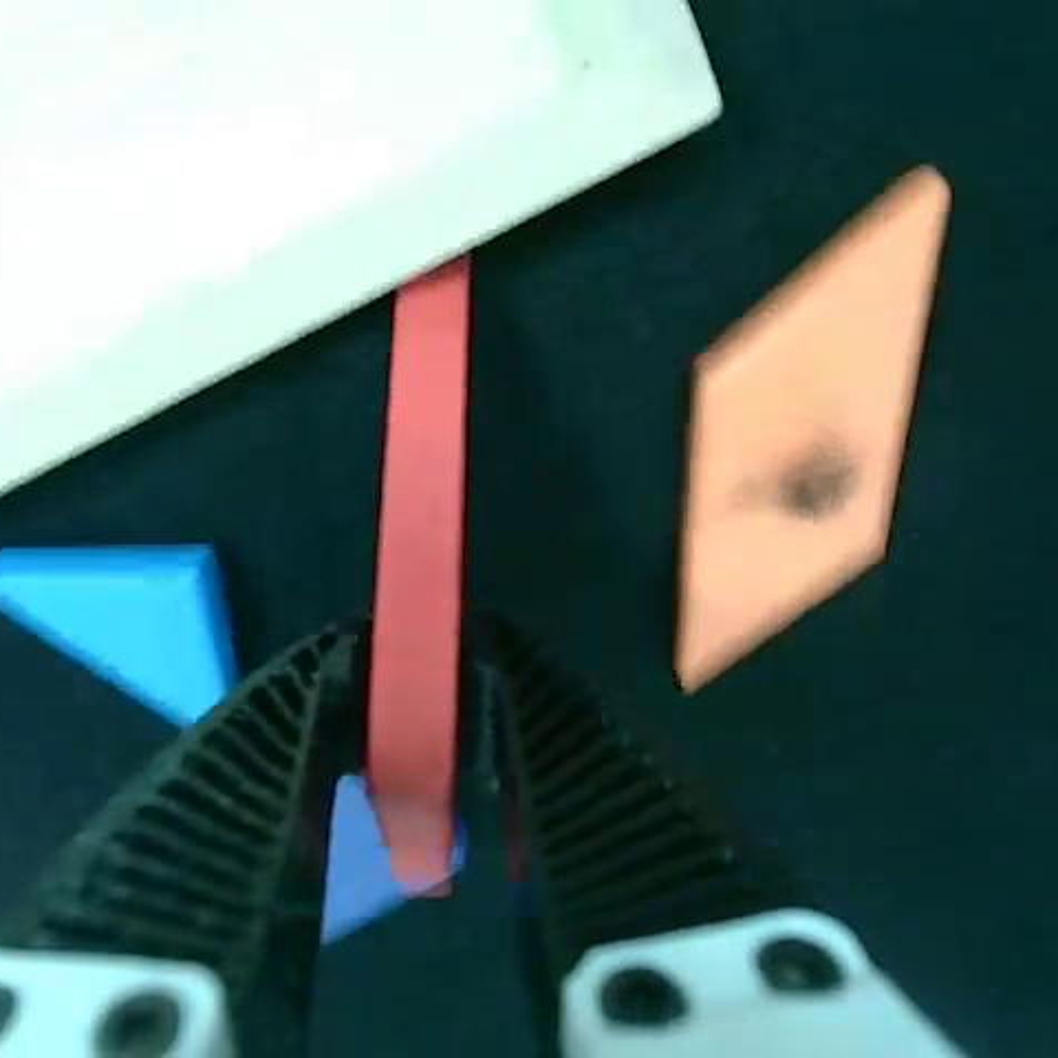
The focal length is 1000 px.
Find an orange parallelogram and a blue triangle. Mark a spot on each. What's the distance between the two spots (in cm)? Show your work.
Orange parallelogram: pixel (807, 452), depth ≈ 14.1 cm
Blue triangle: pixel (120, 618), depth ≈ 15.6 cm
Offset in the image plane ≈ 10.5 cm
Depth offset = 15.6 − 14.1 = 1.5 cm
Straight-line distance = √(offset in the image plane² + depth offset²) = √(10.5² + 1.5²) = 10.6 cm
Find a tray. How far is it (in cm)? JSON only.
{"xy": [627, 122], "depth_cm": 12.2}
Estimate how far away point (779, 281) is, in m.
0.14
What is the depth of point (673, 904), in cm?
8.5
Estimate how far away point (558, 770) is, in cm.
10.2
